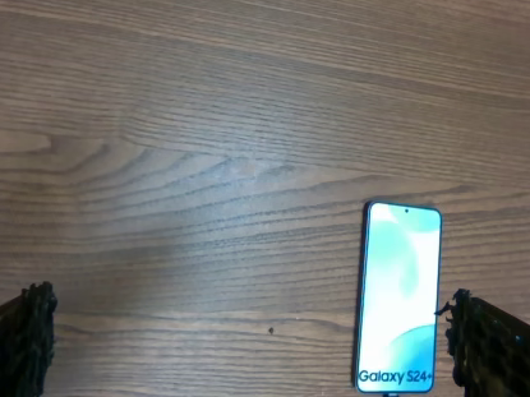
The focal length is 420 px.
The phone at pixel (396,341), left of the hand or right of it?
right
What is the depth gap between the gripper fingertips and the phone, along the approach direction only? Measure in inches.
7.0 in
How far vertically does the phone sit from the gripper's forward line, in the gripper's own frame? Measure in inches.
8.4 in down
